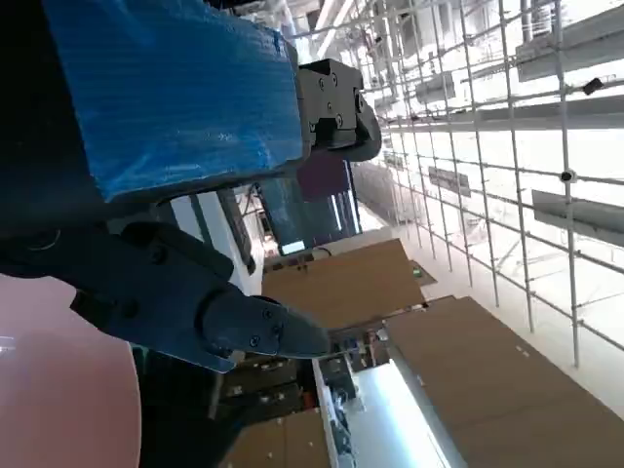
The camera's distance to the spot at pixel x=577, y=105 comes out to 248.9 cm.
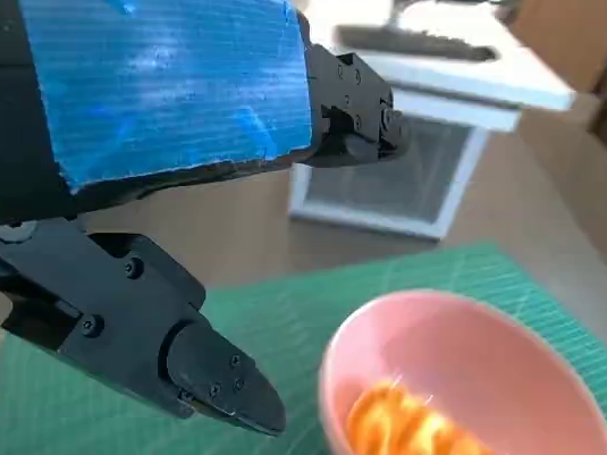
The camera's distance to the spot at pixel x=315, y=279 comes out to 50.3 cm.
